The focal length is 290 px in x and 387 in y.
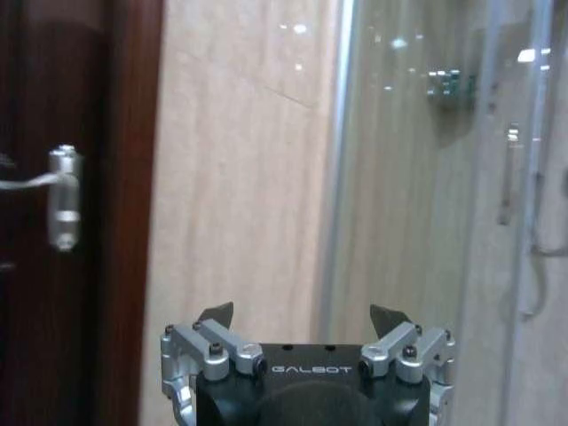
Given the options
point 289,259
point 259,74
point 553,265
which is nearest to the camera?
point 259,74

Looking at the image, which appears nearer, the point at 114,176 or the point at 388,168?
the point at 114,176

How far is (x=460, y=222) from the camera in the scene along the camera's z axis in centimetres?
69.3

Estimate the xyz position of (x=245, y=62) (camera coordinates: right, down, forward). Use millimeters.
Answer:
(-106, -275, 702)

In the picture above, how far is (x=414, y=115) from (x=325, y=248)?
14.67 inches

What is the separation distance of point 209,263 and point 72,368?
32.0cm

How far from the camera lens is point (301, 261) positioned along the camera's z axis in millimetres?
869

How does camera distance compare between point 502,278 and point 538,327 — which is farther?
point 538,327

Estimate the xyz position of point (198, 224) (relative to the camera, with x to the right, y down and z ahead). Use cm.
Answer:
(-20.4, 1.8, 65.3)

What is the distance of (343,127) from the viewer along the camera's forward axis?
0.894 m

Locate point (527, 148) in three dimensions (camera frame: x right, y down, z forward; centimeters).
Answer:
(49.8, -10.2, 60.5)

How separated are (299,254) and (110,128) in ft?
1.740

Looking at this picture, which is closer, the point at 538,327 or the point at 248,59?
the point at 248,59

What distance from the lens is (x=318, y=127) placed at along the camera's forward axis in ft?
2.889

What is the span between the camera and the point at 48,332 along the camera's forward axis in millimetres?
568

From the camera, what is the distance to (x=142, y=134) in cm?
54.9

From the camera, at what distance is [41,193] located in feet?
1.781

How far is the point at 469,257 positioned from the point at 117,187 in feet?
2.463

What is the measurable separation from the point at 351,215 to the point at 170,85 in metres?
0.555

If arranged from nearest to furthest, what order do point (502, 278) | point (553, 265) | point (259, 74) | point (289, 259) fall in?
point (502, 278) < point (259, 74) < point (289, 259) < point (553, 265)

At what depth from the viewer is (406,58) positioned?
31.97 inches

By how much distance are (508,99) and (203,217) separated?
689 mm

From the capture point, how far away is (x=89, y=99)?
1.902 ft
